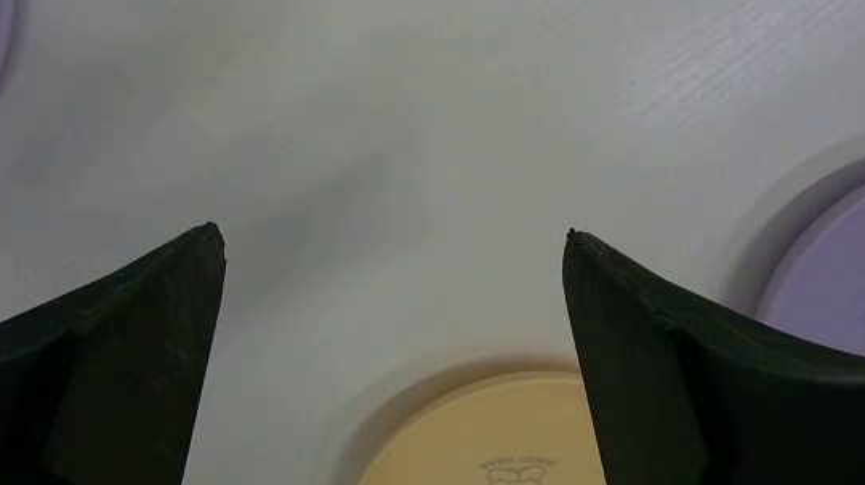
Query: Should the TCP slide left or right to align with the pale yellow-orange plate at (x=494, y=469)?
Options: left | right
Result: right
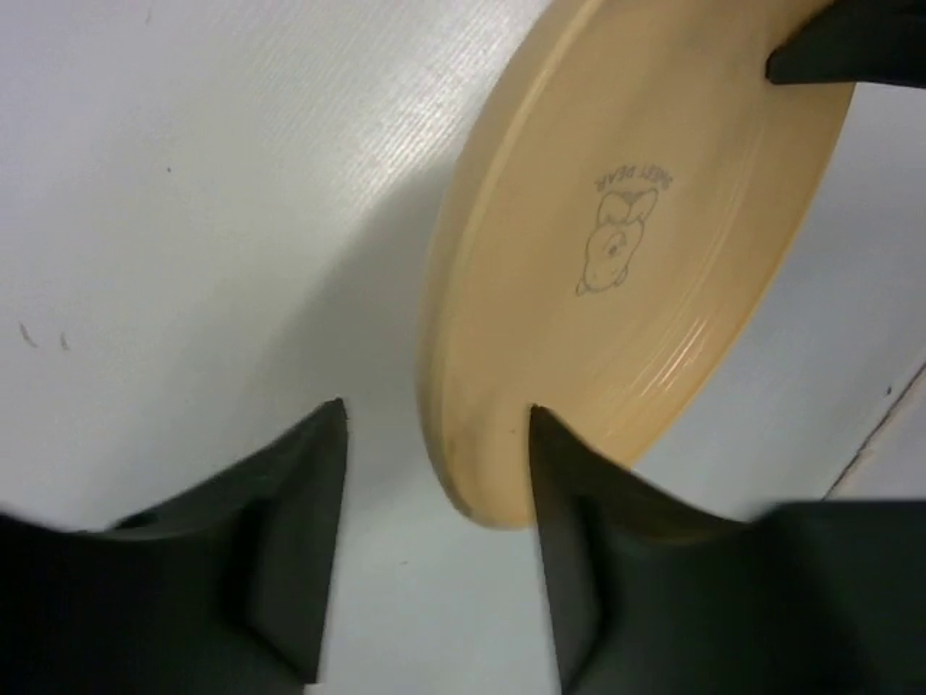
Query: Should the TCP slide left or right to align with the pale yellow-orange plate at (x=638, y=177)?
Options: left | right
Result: right
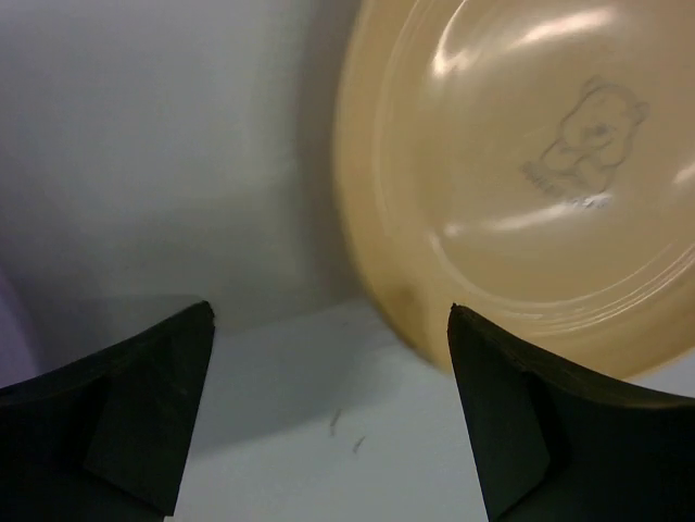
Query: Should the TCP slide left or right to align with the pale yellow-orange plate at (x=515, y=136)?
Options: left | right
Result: right
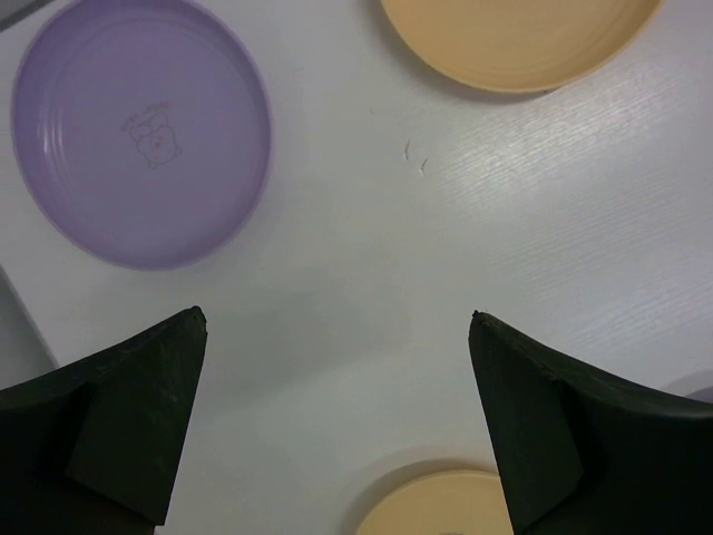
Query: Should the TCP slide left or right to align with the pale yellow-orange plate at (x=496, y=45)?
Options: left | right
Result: right
